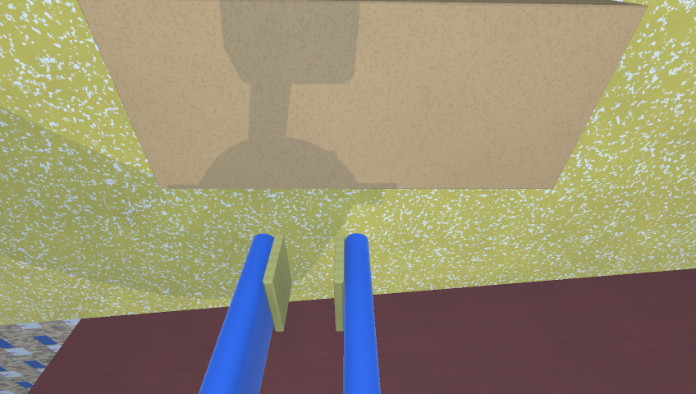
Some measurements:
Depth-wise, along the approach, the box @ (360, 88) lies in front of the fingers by 3.5 inches.
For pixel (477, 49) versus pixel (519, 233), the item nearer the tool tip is pixel (477, 49).
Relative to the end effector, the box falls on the right.
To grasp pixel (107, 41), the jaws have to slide left.
